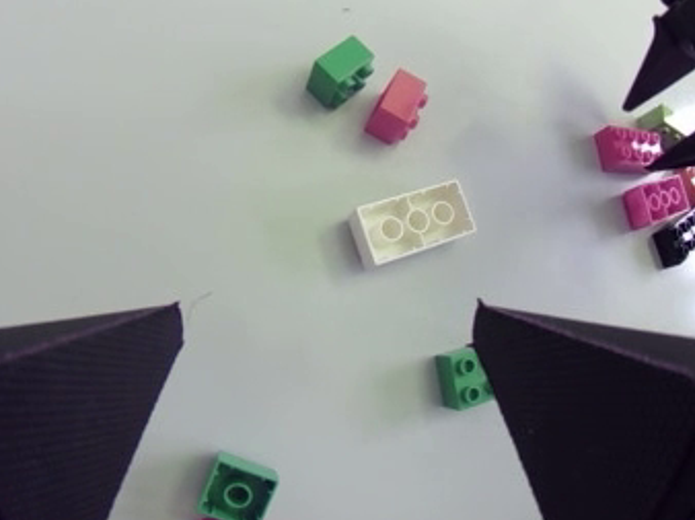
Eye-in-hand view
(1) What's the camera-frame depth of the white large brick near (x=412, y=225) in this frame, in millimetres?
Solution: Roughly 255 millimetres from the viewpoint.
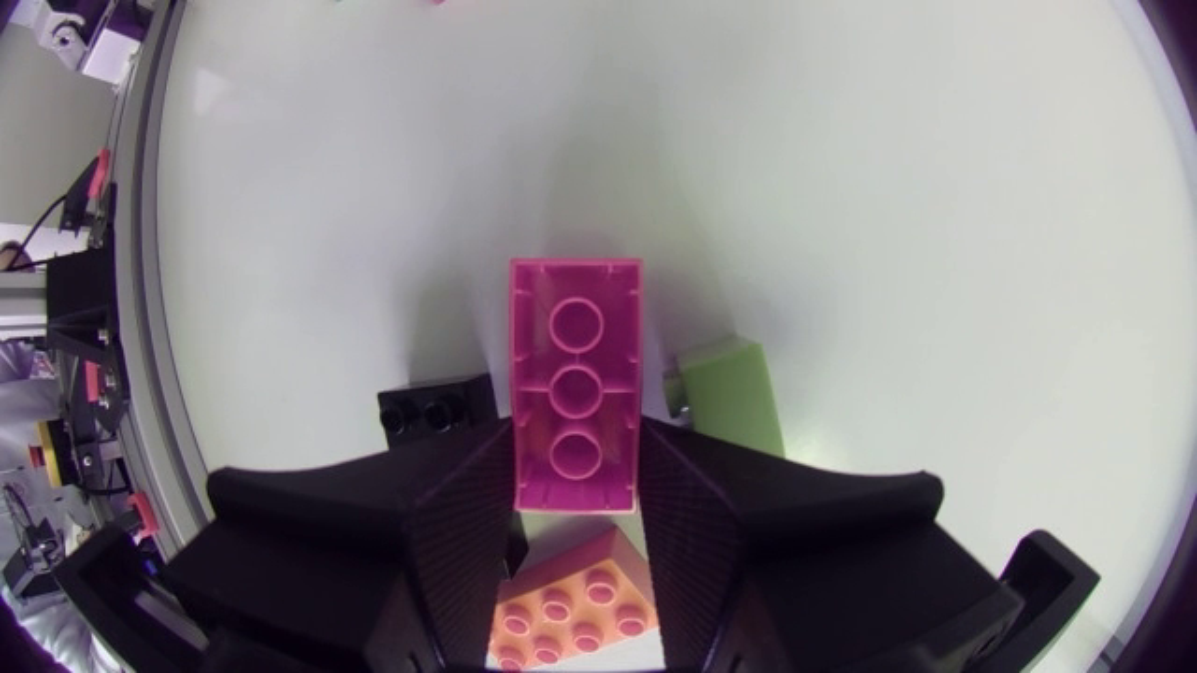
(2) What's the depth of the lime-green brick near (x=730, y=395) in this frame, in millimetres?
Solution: Roughly 96 millimetres from the viewpoint.
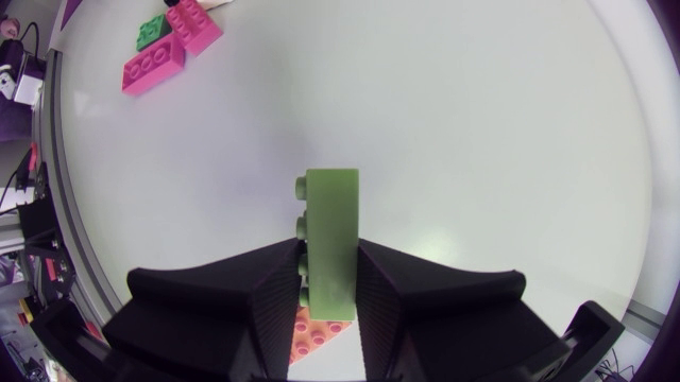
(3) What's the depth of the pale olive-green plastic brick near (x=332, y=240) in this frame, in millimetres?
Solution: Roughly 101 millimetres from the viewpoint.
